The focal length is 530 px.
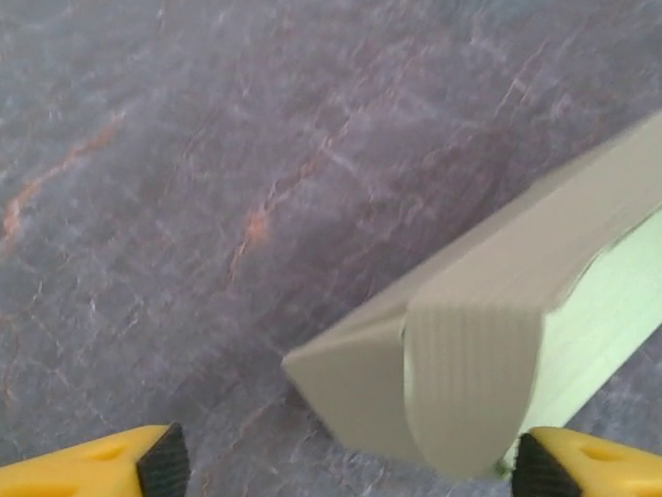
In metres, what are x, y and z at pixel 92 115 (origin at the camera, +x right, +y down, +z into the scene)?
(-0.129, -0.072, 0.292)

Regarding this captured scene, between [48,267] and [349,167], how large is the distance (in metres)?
0.154

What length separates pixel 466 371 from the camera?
9.8cm

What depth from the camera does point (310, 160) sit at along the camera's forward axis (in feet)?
0.944

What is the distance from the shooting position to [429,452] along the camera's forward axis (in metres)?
0.112

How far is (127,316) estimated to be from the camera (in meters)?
0.231

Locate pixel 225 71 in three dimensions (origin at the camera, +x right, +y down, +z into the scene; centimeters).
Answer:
(-6.3, -10.6, 32.0)

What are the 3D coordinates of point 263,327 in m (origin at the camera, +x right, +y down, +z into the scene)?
(-0.029, 0.034, 0.234)

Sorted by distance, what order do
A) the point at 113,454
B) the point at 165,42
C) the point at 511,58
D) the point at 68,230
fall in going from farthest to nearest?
the point at 511,58, the point at 165,42, the point at 68,230, the point at 113,454

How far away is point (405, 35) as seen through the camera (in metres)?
0.354

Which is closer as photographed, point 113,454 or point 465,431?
point 113,454

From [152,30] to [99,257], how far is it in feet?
0.546

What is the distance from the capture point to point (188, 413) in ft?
0.692

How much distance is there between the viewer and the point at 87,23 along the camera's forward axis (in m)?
0.332

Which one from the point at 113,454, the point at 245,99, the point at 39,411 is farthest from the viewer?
the point at 245,99

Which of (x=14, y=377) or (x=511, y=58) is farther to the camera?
(x=511, y=58)

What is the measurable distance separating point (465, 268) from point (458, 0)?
13.16 inches

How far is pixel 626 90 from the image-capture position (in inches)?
13.57

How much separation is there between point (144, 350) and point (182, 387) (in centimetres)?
2.4

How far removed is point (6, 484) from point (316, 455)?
0.492 ft

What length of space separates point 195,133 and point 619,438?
252 millimetres

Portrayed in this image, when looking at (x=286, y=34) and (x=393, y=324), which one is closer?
(x=393, y=324)

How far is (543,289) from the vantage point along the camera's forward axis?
0.090 m
